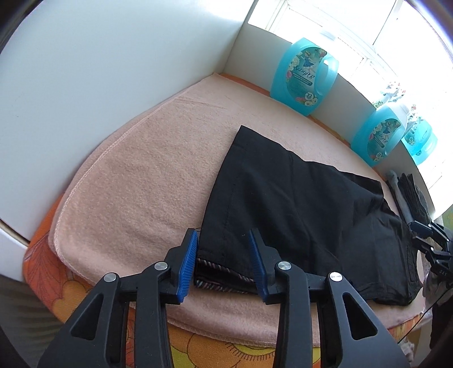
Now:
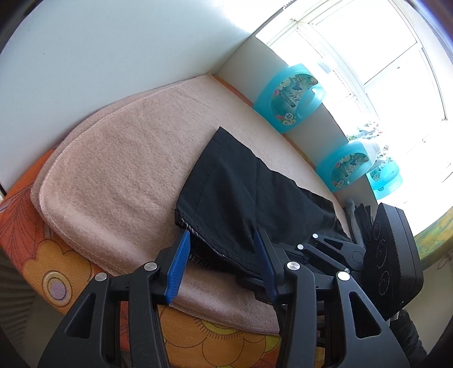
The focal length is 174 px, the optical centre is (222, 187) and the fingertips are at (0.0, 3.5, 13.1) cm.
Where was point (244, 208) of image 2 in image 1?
[282, 212]
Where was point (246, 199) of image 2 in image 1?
[282, 201]
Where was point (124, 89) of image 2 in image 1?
[123, 114]
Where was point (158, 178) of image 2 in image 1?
[172, 200]
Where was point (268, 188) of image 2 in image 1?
[306, 183]
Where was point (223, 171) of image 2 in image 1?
[249, 176]
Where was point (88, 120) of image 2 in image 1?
[91, 156]
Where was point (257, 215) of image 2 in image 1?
[299, 216]
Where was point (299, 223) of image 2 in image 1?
[346, 213]
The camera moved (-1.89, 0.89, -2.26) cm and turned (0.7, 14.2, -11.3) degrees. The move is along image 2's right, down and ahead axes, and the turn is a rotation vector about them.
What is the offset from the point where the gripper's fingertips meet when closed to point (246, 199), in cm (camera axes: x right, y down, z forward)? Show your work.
Same point in image 1: (282, 201)
Lens distortion: too large to triangulate
Estimated depth ~ 20.1 cm
Right of the camera = (x - centre x) * depth / focal length = (246 - 222) * 20.1 / 174 = 2.8 cm
Down from the camera = (y - centre y) * depth / focal length = (199 - 187) * 20.1 / 174 = 1.4 cm
From the fingertips = (right, down, depth) - fingertips = (2.8, 1.4, 20.1) - (0.0, 3.5, 13.1) = (2.8, -2.1, 7.0) cm
Is that point where the fingertips would close? no
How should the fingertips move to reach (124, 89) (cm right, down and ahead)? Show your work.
Same point in image 1: (123, 114)
Lens distortion: too large to triangulate
Estimated depth ~ 16.1 cm
Right of the camera ~ -11.9 cm
Down from the camera ~ -12.0 cm
From the fingertips = (right, down, depth) - fingertips = (-11.9, -12.0, 16.1) - (0.0, 3.5, 13.1) = (-11.9, -15.5, 3.0) cm
Is that point where the fingertips would close? no
